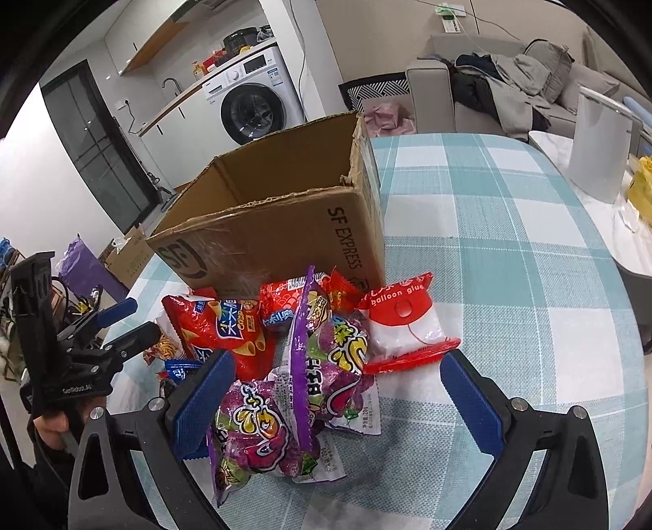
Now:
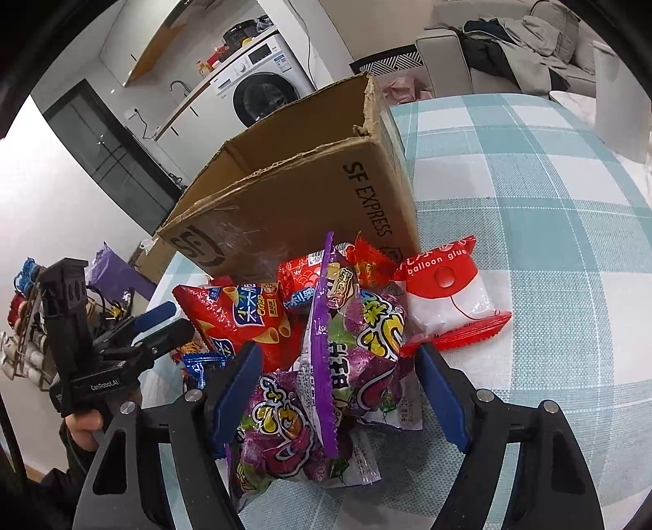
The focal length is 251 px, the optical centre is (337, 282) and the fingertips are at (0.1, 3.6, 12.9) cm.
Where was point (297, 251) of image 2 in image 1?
[277, 275]
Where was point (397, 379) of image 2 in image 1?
[359, 392]
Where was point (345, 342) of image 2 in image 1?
[318, 358]
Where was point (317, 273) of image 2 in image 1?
[295, 297]
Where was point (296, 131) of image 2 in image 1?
[283, 158]
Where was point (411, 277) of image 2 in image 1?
[374, 306]
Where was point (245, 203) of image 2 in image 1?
[236, 228]
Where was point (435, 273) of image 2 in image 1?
[395, 305]
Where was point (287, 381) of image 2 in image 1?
[264, 389]
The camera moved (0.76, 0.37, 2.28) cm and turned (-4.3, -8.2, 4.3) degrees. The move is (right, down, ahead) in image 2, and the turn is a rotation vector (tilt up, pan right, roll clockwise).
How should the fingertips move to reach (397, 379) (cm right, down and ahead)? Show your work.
In image 1: (359, 392)
Lens distortion: too large to triangulate
Depth by eye: about 12.3 cm
Right of the camera: about 3.2 cm
Down from the camera: about 5.1 cm
Offset = (right, down, depth) - fingertips = (3.2, 5.1, 12.3) - (0.1, 3.6, 12.9) = (3.1, 1.5, -0.6) cm
Between the fingers? maybe
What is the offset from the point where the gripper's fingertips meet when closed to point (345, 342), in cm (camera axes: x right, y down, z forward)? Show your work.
In image 1: (318, 358)
Lens distortion: small
With the camera's turn undone = (318, 358) rotated by (4.3, 8.2, -4.3) degrees = (359, 338)
Disparity in x = 359 - 345 = 14 px
Pixels from centre = 359 - 337 = 22 px
Depth = (focal length * move right - pixels from centre * move ahead) / disparity = (251 * 0.76 - 22 * 2.28) / 14 = (190.76 - 50.16) / 14 = 140.6 / 14 = 10.0 cm
Right of the camera = (x - centre x) * depth / focal length = (345 - 337) * 10.0 / 251 = 0.3 cm
Down from the camera = (y - centre y) * depth / focal length = (342 - 282) * 10.0 / 251 = 2.4 cm
Offset = (right, down, depth) - fingertips = (0.3, 2.4, 10.0) - (0.1, 3.6, 12.9) = (0.2, -1.2, -2.9) cm
Between the fingers? no
